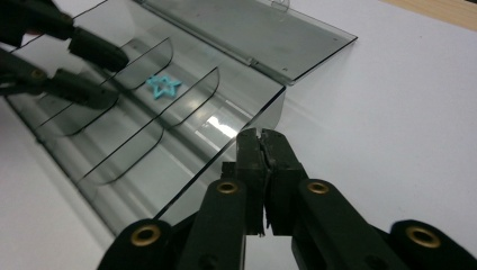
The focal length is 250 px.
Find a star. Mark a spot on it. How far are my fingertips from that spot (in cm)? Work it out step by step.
Where the fingertips would meet: at (257, 148), depth ≈ 11.2 cm
Star: at (163, 86), depth ≈ 21.3 cm
Ahead = object depth − fingertip depth = 21.3 − 11.2 = 10.1 cm
Right of the fingertips ≈ -7.4 cm
Down from the fingertips ≈ -4.9 cm
Distance = √(ahead² + right² + down²) = √(10.1² + (-7.4)² + (-4.9)²) = 13.4 cm
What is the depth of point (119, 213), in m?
0.16
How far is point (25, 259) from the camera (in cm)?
14.9
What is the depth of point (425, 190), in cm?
15.9
